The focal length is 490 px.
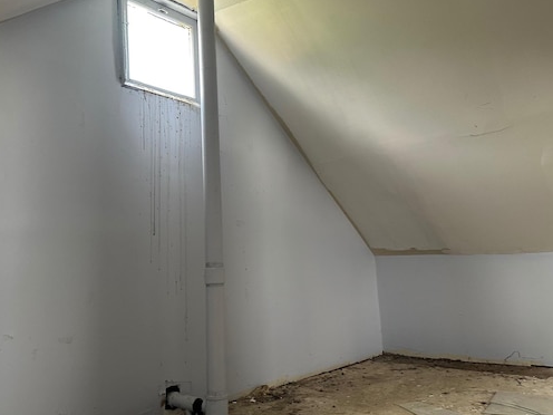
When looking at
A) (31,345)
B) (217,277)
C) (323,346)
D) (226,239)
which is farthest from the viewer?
(323,346)

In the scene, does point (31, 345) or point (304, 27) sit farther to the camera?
point (304, 27)

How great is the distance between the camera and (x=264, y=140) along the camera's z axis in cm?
394

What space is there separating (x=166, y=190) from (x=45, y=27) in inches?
45.2

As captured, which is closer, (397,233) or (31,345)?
(31,345)

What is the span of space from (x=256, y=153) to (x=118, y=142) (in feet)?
4.07

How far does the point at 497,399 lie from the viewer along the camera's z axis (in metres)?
3.18

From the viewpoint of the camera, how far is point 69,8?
270 cm

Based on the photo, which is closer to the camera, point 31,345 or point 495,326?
point 31,345

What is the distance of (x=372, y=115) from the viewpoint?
11.7 ft

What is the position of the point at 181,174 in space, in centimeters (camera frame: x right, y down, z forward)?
(-63, -22, 323)

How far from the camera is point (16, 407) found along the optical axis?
7.57 feet

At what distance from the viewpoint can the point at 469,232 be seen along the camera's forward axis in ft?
13.6

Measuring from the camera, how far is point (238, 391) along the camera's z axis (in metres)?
3.43

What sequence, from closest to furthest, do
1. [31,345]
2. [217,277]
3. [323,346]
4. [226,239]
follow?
[31,345], [217,277], [226,239], [323,346]

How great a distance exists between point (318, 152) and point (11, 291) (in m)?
2.60

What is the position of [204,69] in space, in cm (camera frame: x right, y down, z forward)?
(-44, -84, 293)

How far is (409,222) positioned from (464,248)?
0.53m

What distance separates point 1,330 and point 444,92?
9.31 ft

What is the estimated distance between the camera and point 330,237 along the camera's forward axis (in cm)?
448

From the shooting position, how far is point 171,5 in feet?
10.9

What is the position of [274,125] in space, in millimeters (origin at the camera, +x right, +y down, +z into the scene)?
(-14, -686, 4062)

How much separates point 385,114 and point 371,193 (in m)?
0.95
